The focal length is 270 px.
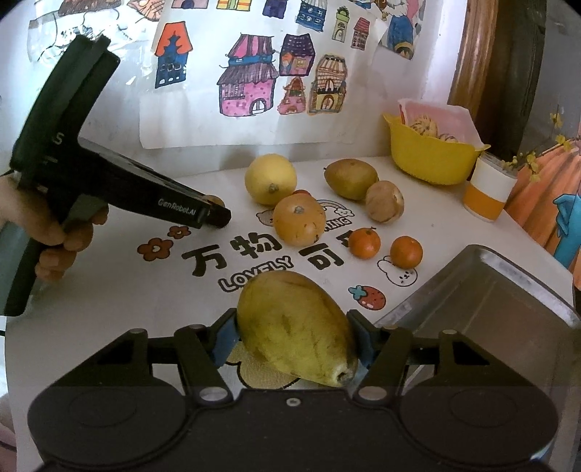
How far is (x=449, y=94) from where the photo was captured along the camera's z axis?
0.474 m

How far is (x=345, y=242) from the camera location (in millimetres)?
266

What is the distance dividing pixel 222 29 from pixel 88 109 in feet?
0.753

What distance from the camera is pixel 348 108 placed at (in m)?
0.420

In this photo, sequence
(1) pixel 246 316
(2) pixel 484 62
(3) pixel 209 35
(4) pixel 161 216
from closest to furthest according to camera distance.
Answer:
1. (1) pixel 246 316
2. (4) pixel 161 216
3. (3) pixel 209 35
4. (2) pixel 484 62

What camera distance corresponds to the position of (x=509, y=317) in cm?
20.6

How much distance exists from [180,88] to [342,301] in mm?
288

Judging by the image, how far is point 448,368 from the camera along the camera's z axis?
61 millimetres

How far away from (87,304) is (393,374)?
0.652ft

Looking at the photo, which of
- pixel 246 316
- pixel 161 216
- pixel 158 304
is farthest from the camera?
pixel 158 304

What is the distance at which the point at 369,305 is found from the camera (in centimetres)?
20.3

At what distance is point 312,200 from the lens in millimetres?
236

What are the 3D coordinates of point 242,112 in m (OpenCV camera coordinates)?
(-0.066, -0.179, 0.315)

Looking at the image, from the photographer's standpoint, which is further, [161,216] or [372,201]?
[372,201]

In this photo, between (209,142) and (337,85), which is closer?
(209,142)

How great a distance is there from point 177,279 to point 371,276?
16.1 cm

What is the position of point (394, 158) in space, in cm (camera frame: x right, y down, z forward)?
(19.9, -18.1, 48.5)

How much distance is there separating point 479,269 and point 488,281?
0.021 meters

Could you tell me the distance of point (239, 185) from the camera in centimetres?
32.6

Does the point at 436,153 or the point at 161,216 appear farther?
the point at 436,153

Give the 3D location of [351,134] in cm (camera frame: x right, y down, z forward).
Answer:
(10.9, -21.7, 46.9)

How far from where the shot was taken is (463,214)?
0.389 metres

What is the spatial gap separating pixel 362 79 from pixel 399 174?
19.1 centimetres
